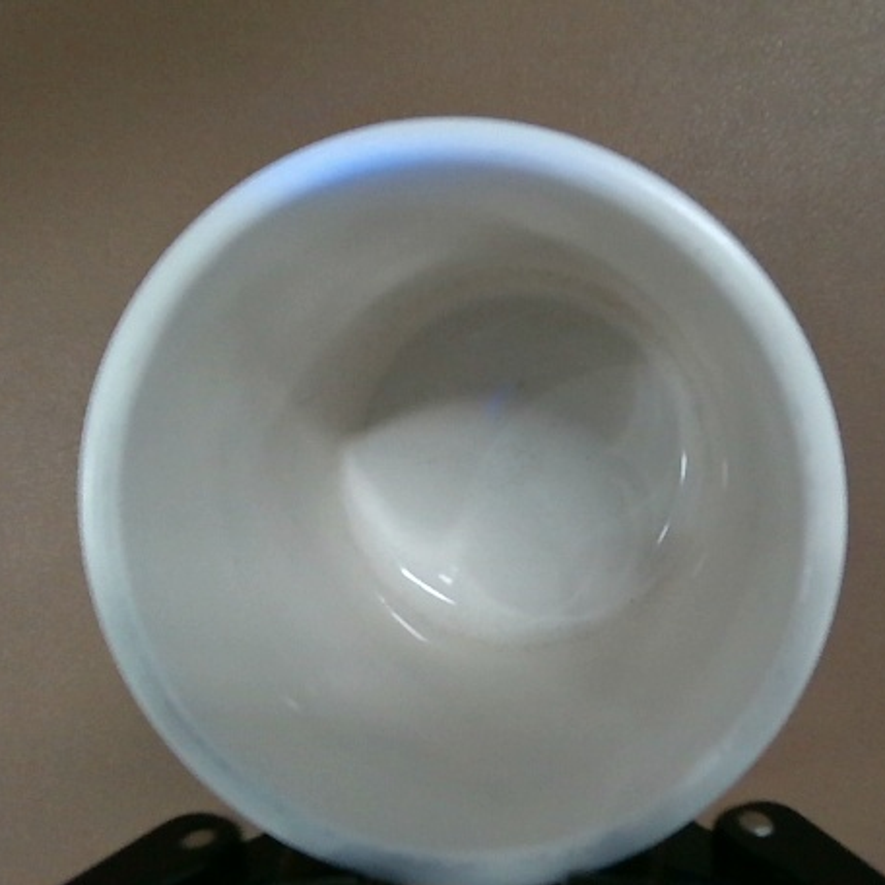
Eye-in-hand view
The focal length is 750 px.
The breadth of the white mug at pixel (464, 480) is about 0.098 m.
